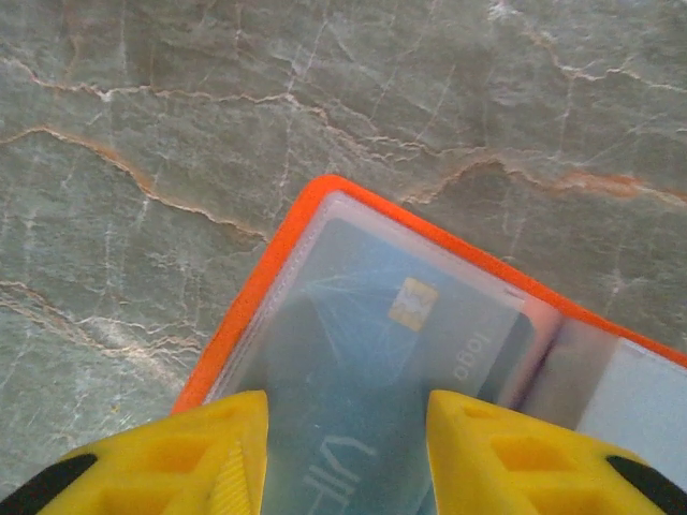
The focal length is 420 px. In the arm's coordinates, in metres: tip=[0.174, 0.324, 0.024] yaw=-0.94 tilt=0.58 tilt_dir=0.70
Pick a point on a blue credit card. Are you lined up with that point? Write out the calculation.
Blue credit card: pixel (397, 354)
Where the gripper would land: (351, 403)
Error right in the picture ≈ 0.012 m
Error up in the picture ≈ 0.011 m
Picture right, in the arm's axes = (cos(yaw), sin(yaw)) = (cos(-0.94), sin(-0.94)) = (0.590, -0.808)
Picture up, in the arm's axes = (-sin(yaw), cos(yaw)) = (0.808, 0.590)
Move = error right · picture right + error up · picture up = 0.012 · (0.590, -0.808) + 0.011 · (0.808, 0.590) = (0.016, -0.003) m
Target = tip + move = (0.174, 0.324) + (0.016, -0.003) = (0.190, 0.321) m
Length of the move = √(0.016² + (-0.003)²) = 0.016 m
Lined up (within 0.02 m)? 0.016 < 0.02, so yes
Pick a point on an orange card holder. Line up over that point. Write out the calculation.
Orange card holder: pixel (284, 241)
Where the gripper would land: (351, 403)
Error right in the picture ≈ -0.017 m
Error up in the picture ≈ 0.040 m
Picture right, in the arm's axes = (cos(yaw), sin(yaw)) = (cos(-0.94), sin(-0.94)) = (0.590, -0.808)
Picture up, in the arm's axes = (-sin(yaw), cos(yaw)) = (0.808, 0.590)
Move = error right · picture right + error up · picture up = -0.017 · (0.590, -0.808) + 0.040 · (0.808, 0.590) = (0.022, 0.037) m
Target = tip + move = (0.174, 0.324) + (0.022, 0.037) = (0.196, 0.361) m
Length of the move = √(0.022² + 0.037²) = 0.043 m
Lined up already (within 0.02 m)? 0.043 ≥ 0.02, so no
